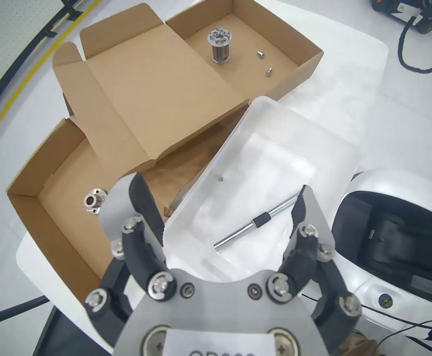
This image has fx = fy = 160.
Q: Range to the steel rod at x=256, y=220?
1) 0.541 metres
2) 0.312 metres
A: 2) 0.312 metres
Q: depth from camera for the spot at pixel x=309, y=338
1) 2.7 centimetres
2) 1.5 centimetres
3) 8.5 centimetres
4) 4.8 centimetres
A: 4) 4.8 centimetres
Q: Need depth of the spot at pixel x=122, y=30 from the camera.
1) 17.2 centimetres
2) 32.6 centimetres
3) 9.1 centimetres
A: 2) 32.6 centimetres
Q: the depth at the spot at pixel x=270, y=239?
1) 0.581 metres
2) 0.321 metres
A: 2) 0.321 metres
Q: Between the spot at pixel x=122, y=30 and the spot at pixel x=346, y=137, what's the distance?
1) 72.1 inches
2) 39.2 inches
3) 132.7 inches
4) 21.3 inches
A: 4) 21.3 inches
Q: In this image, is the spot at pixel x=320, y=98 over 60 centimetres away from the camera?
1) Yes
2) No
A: 2) No
